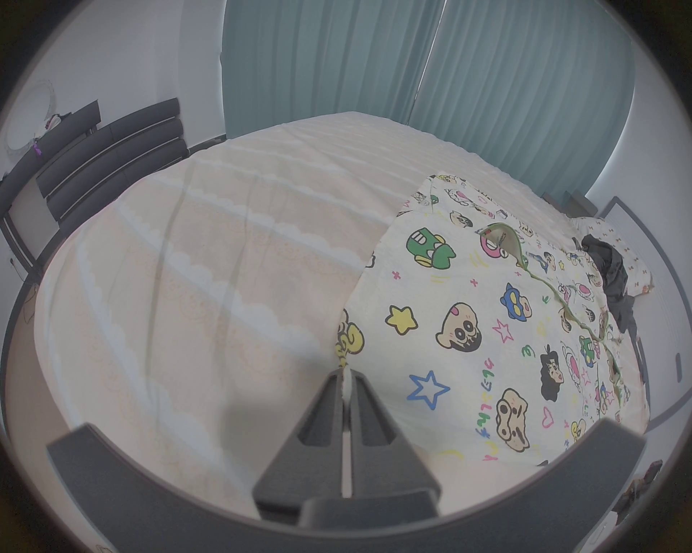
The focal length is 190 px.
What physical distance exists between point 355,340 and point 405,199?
0.213 m

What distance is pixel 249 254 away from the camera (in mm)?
136

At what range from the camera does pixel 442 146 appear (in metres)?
0.664

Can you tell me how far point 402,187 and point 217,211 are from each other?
25.4 cm

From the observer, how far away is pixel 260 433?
69mm

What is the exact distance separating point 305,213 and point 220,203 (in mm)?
97

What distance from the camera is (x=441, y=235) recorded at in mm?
169

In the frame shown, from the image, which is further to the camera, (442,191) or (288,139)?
(288,139)

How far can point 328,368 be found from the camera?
0.097m

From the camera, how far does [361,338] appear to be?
10.1cm

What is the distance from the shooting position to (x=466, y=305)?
0.128 meters

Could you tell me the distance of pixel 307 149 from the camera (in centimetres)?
30.6

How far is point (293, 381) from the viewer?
0.089 m

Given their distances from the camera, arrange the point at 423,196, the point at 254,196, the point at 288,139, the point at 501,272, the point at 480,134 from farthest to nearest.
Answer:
the point at 480,134, the point at 288,139, the point at 423,196, the point at 254,196, the point at 501,272

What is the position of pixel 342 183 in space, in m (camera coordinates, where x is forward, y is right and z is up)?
(0.234, -0.004, 0.123)

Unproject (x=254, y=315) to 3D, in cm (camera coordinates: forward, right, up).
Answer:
(10.8, -5.6, -2.4)

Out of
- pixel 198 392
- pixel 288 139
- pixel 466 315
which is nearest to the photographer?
pixel 198 392

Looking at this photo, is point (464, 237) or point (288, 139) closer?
point (464, 237)

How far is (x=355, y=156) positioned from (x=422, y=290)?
12.20 inches

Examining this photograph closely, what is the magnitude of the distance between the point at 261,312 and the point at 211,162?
11.70 inches

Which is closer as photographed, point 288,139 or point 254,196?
point 254,196

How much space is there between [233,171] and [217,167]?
3.9cm

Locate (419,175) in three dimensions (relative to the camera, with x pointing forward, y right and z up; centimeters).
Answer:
(32.4, 14.6, 19.8)
